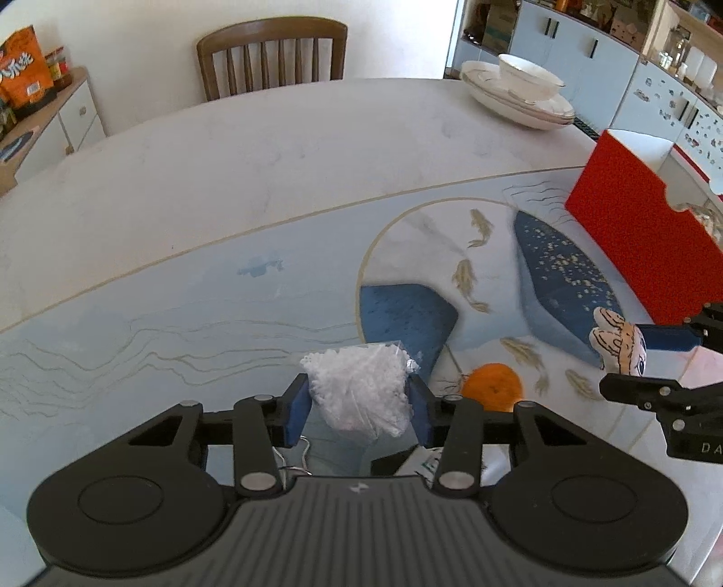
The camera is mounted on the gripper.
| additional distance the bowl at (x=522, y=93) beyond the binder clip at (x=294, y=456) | 9 in. |
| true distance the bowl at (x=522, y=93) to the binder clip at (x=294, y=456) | 22 in. |
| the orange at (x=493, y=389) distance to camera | 7 in. |
